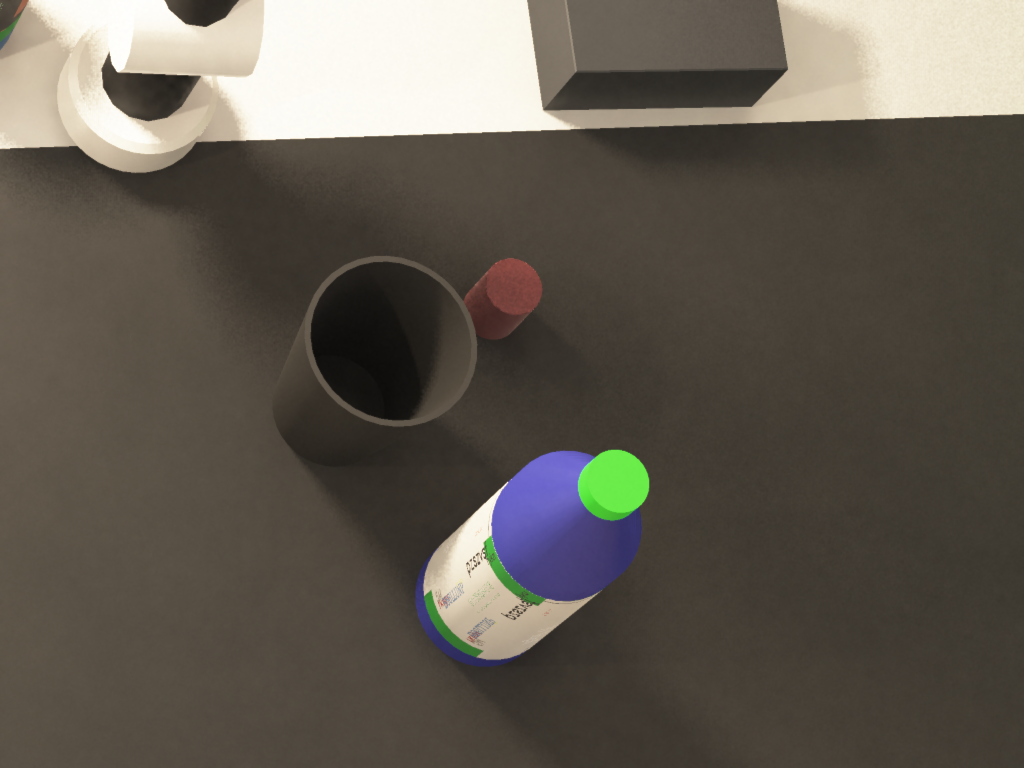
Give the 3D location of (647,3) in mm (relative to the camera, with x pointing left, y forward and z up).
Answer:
(-70, 2237, 198)

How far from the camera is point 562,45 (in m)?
2.229

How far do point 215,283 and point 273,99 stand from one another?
0.108 meters

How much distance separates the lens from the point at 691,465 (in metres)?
2.226

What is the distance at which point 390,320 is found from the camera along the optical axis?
7.011 ft

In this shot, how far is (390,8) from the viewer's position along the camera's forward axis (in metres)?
2.254

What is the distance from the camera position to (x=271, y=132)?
221.1 cm

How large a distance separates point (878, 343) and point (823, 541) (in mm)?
117

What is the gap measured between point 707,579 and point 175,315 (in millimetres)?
305

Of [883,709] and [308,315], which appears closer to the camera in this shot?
[308,315]

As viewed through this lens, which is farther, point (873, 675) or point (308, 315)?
point (873, 675)

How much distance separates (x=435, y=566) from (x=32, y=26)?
0.346m

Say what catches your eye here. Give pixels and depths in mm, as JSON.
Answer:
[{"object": "bottle", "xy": [532, 555], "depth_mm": 2013}]

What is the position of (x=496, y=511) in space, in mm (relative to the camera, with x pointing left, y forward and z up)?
(7, 2037, -60)

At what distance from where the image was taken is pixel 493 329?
7.213 ft

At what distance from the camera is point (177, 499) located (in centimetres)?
213.5

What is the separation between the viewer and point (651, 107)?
2.280 meters
